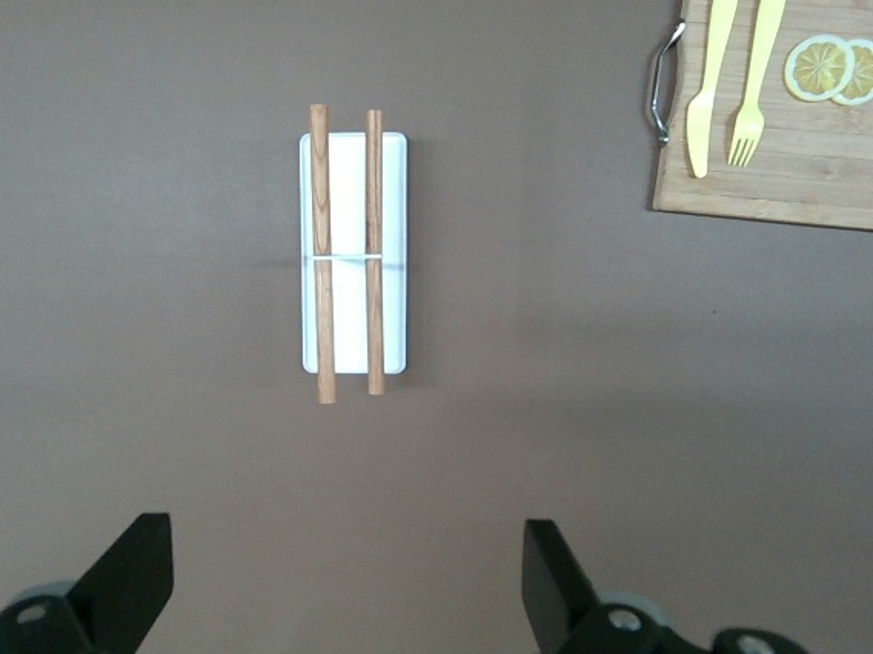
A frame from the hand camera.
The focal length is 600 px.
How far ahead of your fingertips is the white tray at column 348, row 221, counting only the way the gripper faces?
40.7 cm
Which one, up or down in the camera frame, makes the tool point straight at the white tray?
up
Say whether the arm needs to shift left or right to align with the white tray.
left
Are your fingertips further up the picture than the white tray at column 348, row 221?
no
